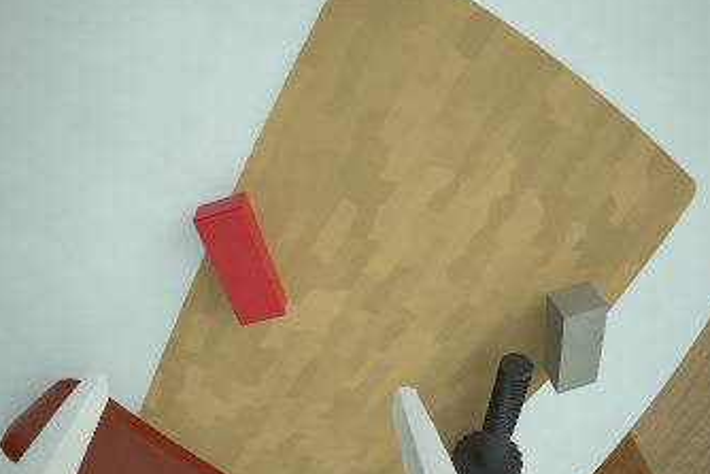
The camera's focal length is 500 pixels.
Relative to the gripper's fingertips, the bolt at <500, 419> is positioned 127 mm right, 105 mm down and 101 mm forward.
The forward distance from the fingertips along the approach axis to the tray at <128, 468> is 142 mm.
Measured along the approach axis, the fingertips are short of the block at <241, 258> by 103 mm.
To bring the jaws onto the tray at <128, 468> vertically in the wrist view, the gripper should travel 189 mm down.
The TCP must translate sideways to align with the block at <241, 258>, by 12 mm left.
Of the block at <575, 336> and the point at <402, 273>, the one with less distance to the fingertips is the point at <402, 273>.
Relative to the end effector, the tray at <128, 468> falls on the left.
